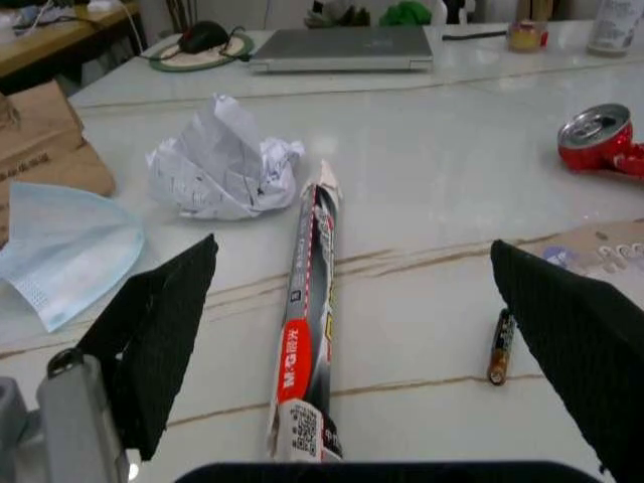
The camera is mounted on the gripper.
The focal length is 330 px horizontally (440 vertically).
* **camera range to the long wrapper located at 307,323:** 185 mm
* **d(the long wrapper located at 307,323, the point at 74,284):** 196 mm
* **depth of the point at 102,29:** 1190 mm
